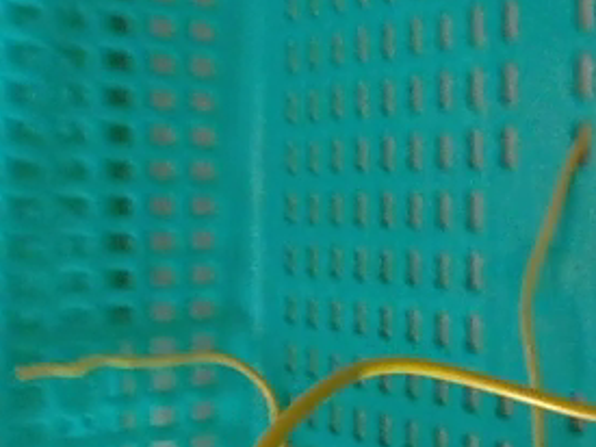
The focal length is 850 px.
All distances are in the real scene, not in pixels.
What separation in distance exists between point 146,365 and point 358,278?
0.220 ft

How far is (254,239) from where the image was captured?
26.3cm

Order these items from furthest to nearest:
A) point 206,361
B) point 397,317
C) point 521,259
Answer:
point 206,361, point 397,317, point 521,259

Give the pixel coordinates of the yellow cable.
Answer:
(399, 367)

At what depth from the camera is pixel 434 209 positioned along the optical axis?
222 mm

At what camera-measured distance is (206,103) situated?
0.260 m

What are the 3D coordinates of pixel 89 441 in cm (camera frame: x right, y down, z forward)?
(-6.1, 6.4, 24.3)

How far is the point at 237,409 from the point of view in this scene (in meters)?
0.266

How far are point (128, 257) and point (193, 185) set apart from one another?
0.099ft

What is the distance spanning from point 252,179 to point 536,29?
0.097 m

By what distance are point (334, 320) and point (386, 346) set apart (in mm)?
21

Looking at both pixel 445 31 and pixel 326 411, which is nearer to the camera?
pixel 445 31

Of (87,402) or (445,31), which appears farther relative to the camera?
(87,402)

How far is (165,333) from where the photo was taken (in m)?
0.255

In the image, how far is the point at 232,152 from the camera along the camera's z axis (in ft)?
0.863

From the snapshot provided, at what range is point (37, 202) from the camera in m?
0.232

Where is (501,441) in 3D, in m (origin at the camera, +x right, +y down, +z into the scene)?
(0.049, 0.053, 0.210)

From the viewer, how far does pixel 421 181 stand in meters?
0.224
